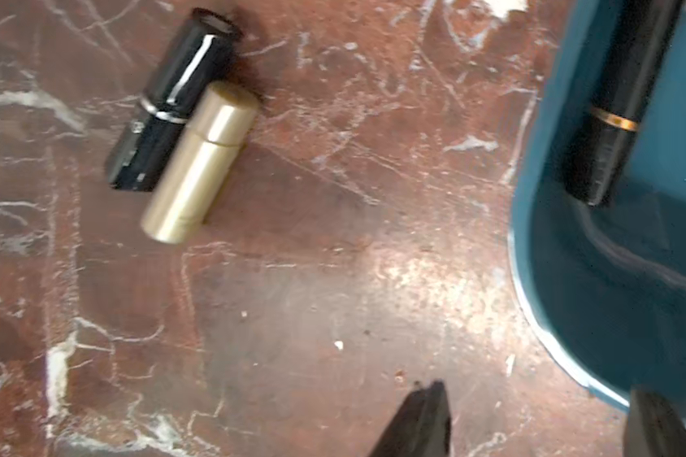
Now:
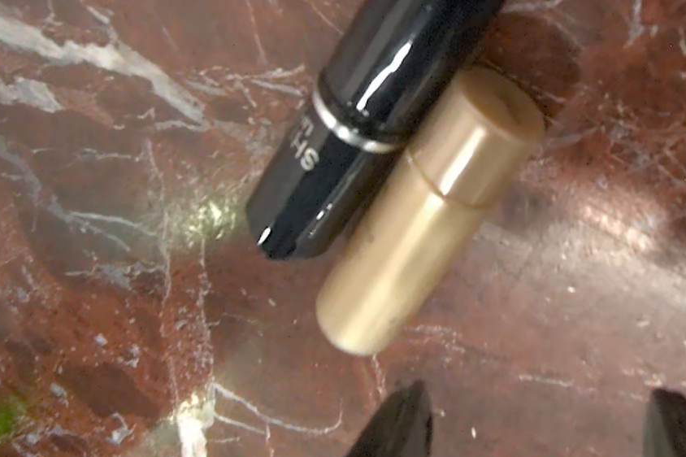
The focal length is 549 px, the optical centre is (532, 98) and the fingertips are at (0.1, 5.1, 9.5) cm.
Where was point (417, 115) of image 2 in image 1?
[193, 102]
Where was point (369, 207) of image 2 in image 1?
[171, 157]
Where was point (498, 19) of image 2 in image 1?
[238, 58]
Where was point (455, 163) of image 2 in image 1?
[214, 125]
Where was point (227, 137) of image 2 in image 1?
[98, 138]
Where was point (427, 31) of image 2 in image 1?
[195, 61]
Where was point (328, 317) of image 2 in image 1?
[150, 223]
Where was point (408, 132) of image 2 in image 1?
[189, 112]
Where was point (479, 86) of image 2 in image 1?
[223, 87]
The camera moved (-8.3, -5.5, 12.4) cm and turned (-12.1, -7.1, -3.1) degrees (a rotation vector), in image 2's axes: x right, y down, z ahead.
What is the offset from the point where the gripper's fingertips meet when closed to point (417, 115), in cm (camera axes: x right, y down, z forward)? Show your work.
Match in image 1: (193, 102)
Lens distortion: small
Corrected for the turn = (193, 102) rotated by (12.1, 7.1, 3.1) degrees = (278, -28)
Shift in y = -28 - 115 = -143 px
Pixels from centre = -28 - 98 = -126 px
Depth = (focal length * move down - pixels from centre * move ahead) / shift = (549 * (-5.5) - (-126) * 12.4) / (-143) = (-3019.5 - (-1562.4)) / (-143) = -1457.1 / (-143) = 10.2 cm
Right of the camera = (x - centre x) * depth / focal length = (417 - 532) * 10.2 / 549 = -2.1 cm
Down from the camera = (y - centre y) * depth / focal length = (115 - 98) * 10.2 / 549 = 0.3 cm
From the fingertips = (right, down, depth) - fingertips = (-2.1, 0.3, 10.2) - (0.1, 5.1, 9.5) = (-2.2, -4.8, 0.7) cm
Between the fingers? no
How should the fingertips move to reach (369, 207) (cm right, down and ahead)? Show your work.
Match in image 1: (171, 157)
Lens distortion: small
Corrected for the turn = (171, 157) rotated by (12.1, 7.1, 3.1) degrees = (261, 24)
Shift in y = 24 - 207 = -183 px
Pixels from centre = 24 - 98 = -74 px
Depth = (focal length * move down - pixels from centre * move ahead) / shift = (549 * (-5.5) - (-74) * 12.4) / (-183) = (-3019.5 - (-917.6)) / (-183) = -2101.9 / (-183) = 11.5 cm
Right of the camera ≈ -3.4 cm
Down from the camera ≈ 2.1 cm
From the fingertips = (right, down, depth) - fingertips = (-3.4, 2.1, 11.5) - (0.1, 5.1, 9.5) = (-3.5, -3.0, 2.0) cm
Between the fingers? no
